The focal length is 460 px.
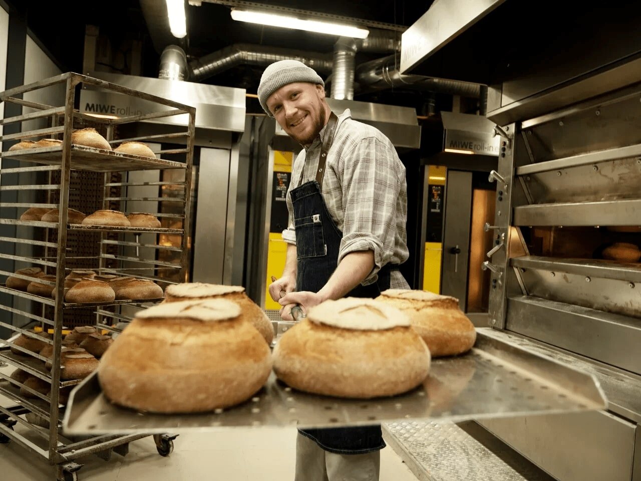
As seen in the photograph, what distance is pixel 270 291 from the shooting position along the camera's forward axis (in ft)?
4.95

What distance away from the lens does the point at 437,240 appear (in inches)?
200

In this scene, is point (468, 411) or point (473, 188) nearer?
point (468, 411)

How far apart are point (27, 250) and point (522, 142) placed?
4.33 meters

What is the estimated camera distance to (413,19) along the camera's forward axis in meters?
5.54

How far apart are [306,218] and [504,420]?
1215mm

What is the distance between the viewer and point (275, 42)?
625 centimetres

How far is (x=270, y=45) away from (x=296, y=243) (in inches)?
197

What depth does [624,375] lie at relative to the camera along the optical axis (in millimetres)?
1631

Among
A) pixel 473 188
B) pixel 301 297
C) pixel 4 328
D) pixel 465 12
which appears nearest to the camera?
pixel 301 297

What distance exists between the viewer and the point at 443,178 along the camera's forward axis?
16.6 ft

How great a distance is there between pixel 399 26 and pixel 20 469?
14.5 feet

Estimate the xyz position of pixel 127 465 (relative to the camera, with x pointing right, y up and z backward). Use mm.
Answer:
(-977, -1136, -2316)

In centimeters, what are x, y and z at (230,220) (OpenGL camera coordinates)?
(-90, 20, -458)

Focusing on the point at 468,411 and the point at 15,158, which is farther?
the point at 15,158

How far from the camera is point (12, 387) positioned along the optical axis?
2490 millimetres

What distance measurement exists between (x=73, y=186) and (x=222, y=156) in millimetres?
1354

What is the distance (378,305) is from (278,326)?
12.5 inches

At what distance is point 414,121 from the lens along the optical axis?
15.4 feet

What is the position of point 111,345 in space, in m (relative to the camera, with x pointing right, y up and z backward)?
(-0.33, -0.17, -0.73)

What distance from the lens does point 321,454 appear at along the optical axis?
1.58 meters

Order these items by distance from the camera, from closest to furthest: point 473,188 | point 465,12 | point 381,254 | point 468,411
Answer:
point 468,411 < point 381,254 < point 465,12 < point 473,188
